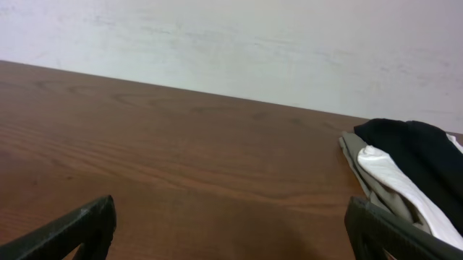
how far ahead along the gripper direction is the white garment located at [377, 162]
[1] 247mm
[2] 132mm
[1]

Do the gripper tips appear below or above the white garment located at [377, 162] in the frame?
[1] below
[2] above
[1]

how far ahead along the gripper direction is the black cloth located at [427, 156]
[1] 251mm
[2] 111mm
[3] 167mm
[1]

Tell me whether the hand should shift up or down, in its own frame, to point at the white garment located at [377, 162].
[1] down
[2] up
[1]

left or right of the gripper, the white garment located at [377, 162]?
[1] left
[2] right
[2]

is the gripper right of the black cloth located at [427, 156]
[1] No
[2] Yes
[1]

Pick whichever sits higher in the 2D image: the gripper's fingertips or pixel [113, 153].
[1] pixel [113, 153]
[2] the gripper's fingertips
[1]

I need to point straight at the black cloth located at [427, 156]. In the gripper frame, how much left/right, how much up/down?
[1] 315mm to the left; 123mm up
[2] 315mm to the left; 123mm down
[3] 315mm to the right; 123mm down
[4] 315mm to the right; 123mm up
[3]

